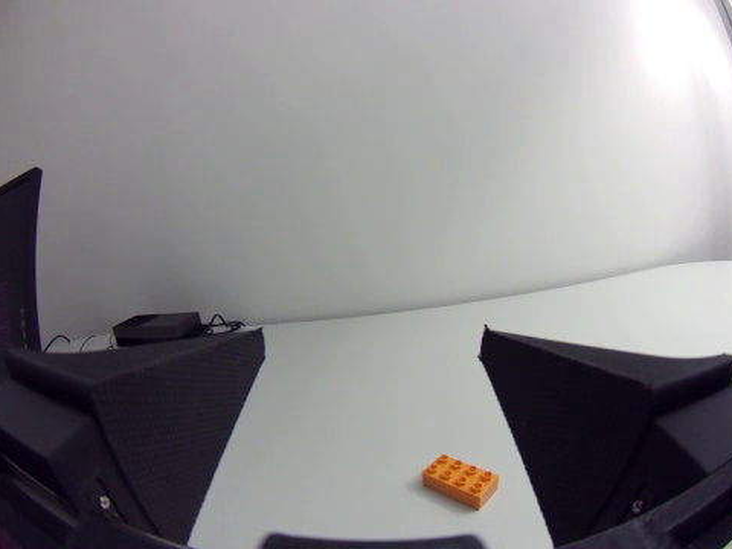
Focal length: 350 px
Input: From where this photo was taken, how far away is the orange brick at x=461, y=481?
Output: 25.5 cm
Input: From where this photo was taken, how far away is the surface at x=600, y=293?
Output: 65.1 cm
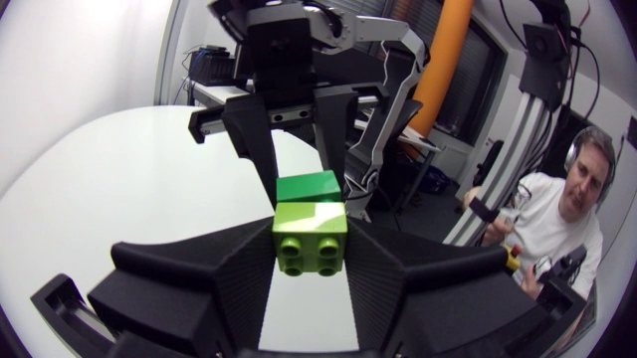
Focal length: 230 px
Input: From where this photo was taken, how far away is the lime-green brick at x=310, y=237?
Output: 8.9 cm
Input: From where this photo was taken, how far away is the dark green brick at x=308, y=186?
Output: 10.7 cm
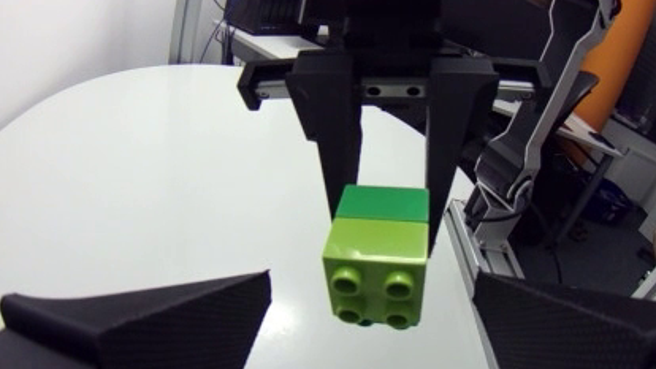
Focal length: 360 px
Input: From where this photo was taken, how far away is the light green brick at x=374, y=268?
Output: 10.2 cm
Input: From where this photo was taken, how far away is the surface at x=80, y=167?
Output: 46.7 cm
